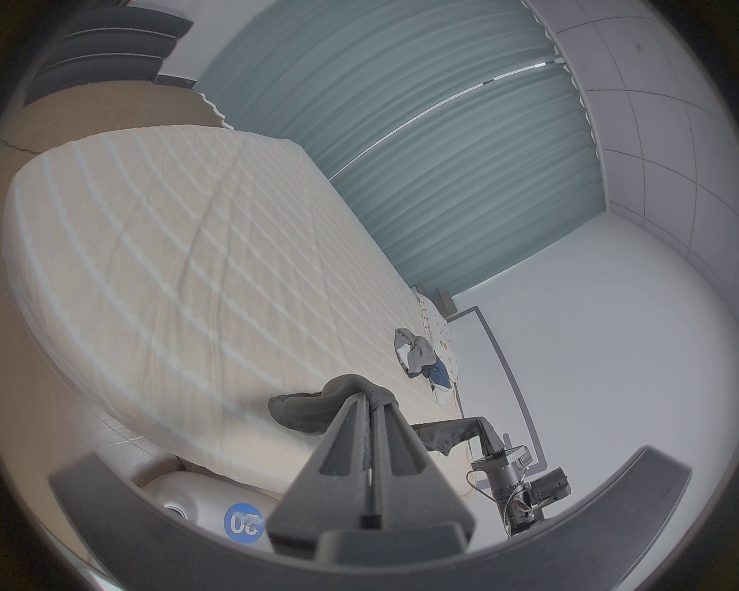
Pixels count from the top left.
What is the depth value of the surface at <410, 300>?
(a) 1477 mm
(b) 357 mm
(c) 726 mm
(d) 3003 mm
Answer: a
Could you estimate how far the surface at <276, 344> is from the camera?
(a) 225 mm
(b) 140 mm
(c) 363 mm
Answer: c
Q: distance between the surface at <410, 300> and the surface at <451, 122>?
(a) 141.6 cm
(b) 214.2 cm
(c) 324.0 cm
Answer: a
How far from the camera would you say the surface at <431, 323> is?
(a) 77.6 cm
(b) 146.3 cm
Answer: b
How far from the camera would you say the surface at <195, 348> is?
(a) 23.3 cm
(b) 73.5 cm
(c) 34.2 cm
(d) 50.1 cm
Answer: a
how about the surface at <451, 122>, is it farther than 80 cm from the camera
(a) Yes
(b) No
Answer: a
